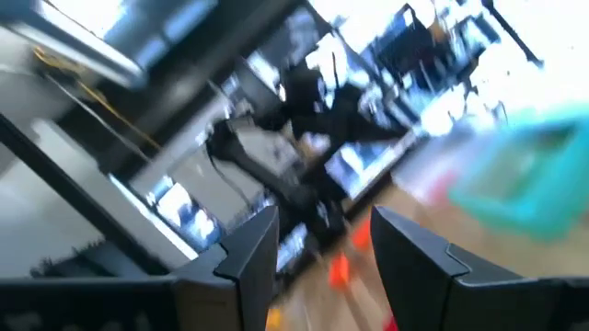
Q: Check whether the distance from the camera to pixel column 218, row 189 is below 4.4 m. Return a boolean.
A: true
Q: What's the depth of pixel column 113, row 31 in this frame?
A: 2.54 m
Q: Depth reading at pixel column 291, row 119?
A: 0.60 m
